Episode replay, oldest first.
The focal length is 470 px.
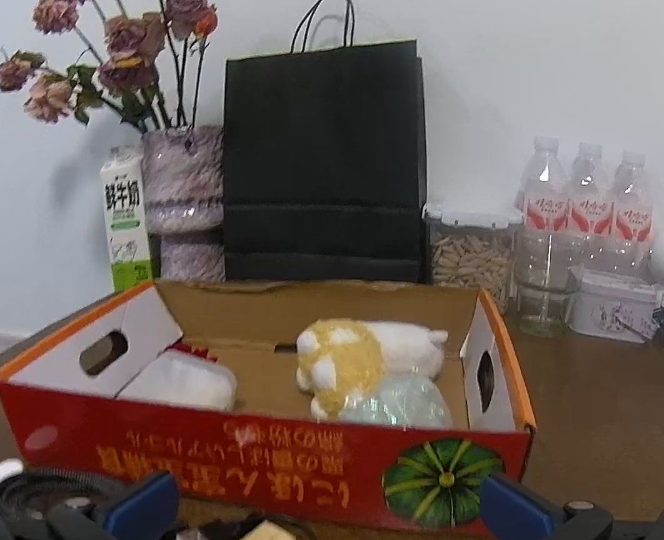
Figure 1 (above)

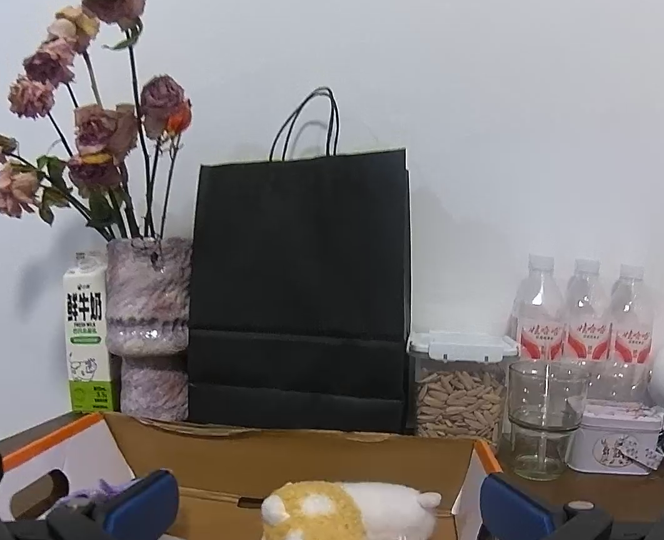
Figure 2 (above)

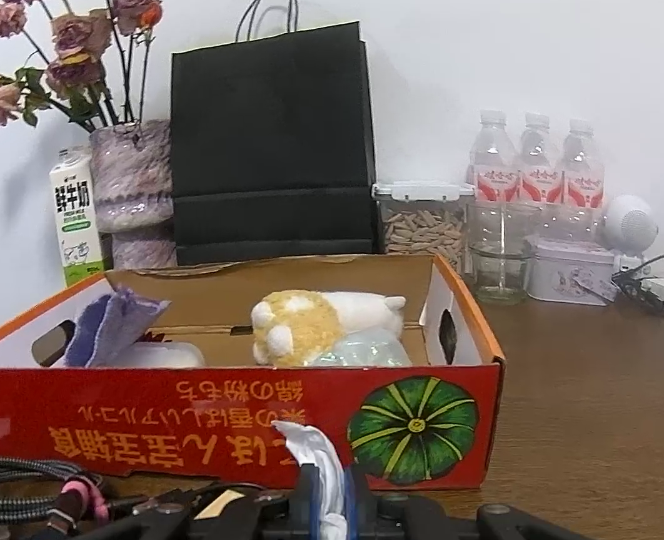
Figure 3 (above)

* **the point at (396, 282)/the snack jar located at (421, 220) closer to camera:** the point at (396, 282)
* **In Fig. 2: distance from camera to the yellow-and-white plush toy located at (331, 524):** 23 cm
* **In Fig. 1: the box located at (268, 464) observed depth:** 22 cm
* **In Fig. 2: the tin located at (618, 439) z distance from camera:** 40 cm
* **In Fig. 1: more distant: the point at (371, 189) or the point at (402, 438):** the point at (371, 189)
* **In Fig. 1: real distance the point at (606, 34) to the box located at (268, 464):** 68 cm
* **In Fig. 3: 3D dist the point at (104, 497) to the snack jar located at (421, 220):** 45 cm
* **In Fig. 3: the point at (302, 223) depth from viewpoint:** 56 cm
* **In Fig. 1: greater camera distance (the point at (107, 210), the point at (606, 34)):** the point at (107, 210)
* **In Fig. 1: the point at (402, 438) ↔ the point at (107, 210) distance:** 64 cm
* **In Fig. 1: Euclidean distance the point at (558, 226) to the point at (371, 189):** 24 cm
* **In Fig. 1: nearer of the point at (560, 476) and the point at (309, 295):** the point at (560, 476)
